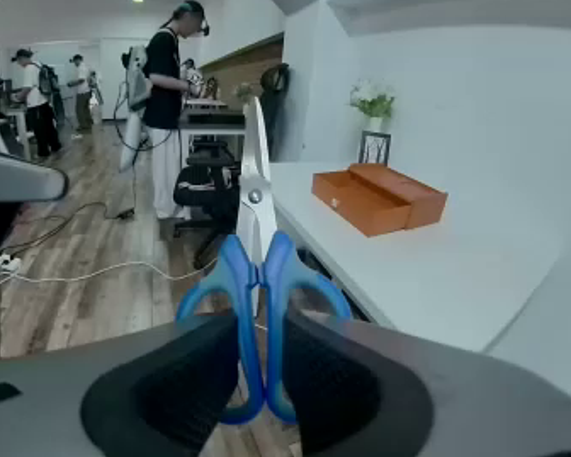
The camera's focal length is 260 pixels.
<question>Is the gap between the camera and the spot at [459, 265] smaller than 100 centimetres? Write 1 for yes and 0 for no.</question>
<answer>1</answer>
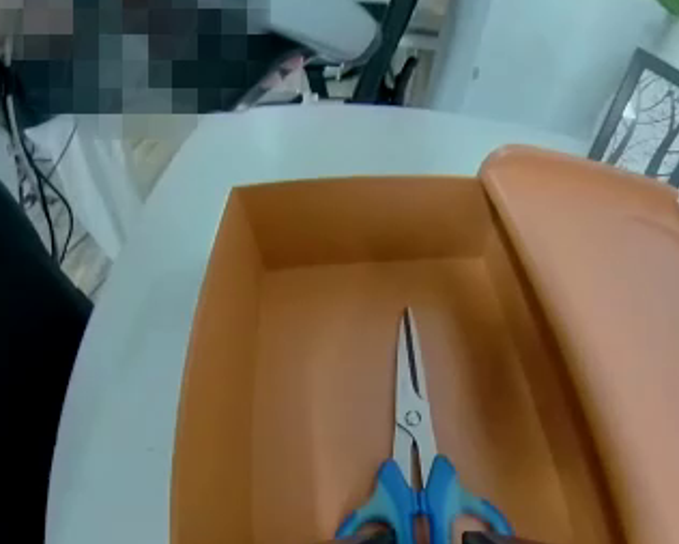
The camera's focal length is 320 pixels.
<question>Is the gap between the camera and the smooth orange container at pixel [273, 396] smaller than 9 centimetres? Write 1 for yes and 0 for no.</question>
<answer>0</answer>
